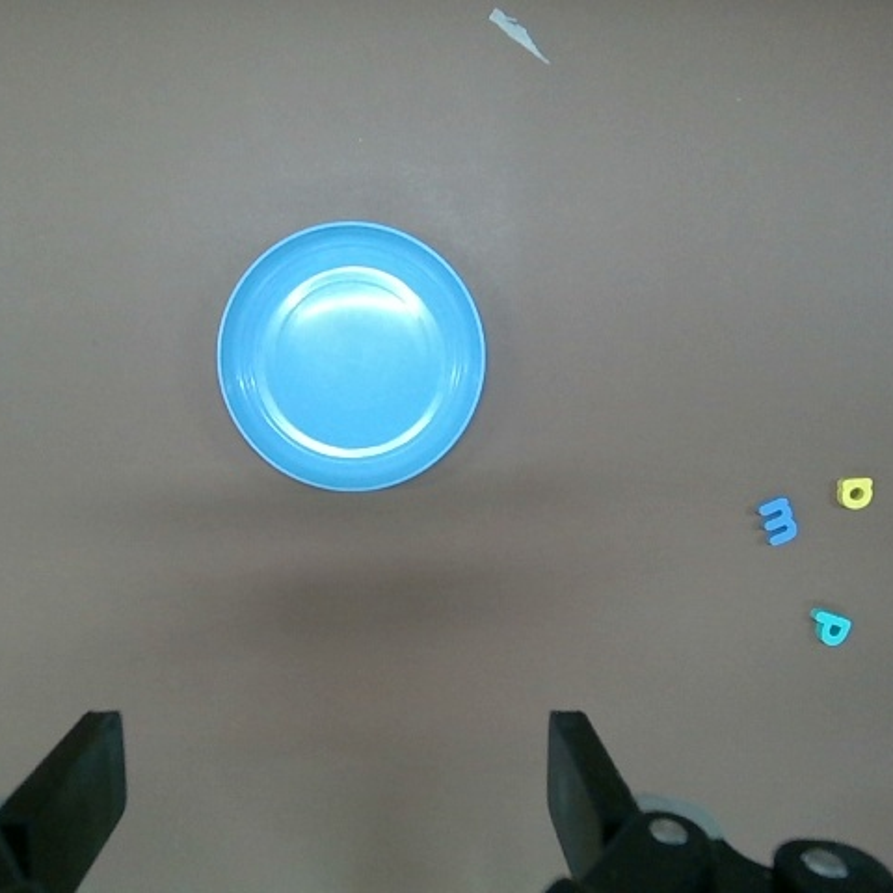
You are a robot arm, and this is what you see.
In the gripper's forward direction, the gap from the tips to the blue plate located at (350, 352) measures 395 mm.
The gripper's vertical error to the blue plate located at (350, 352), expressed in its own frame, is 106 mm up.
